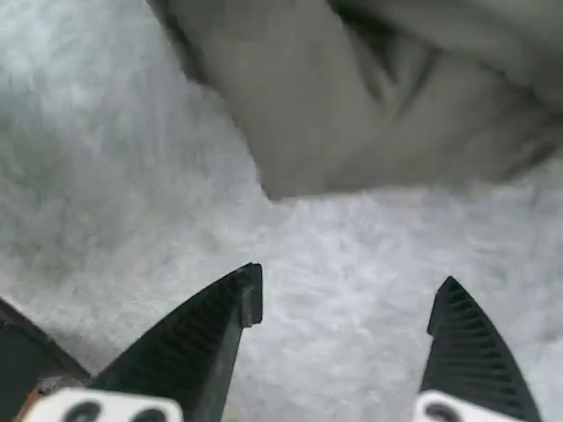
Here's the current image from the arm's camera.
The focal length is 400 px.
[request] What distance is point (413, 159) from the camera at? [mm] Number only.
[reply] 176
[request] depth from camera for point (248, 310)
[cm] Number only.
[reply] 11.8
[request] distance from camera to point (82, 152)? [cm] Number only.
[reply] 18.1
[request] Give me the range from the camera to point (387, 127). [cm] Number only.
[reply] 17.0
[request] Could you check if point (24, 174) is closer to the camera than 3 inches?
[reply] No.
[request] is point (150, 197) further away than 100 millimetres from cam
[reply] Yes.
